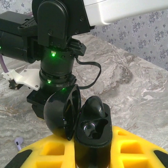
- depth order the lid seen at (62, 113) vs the spot at pixel (94, 19) - farther: the spot at pixel (94, 19)
- depth order the spot at pixel (61, 111) vs the spot at pixel (88, 80) - farther: the spot at pixel (88, 80)
- depth order the spot at pixel (60, 11) vs the spot at pixel (30, 18) - farther: the spot at pixel (30, 18)
- depth order the spot at pixel (156, 114) vs the spot at pixel (121, 87) - farther: the spot at pixel (121, 87)
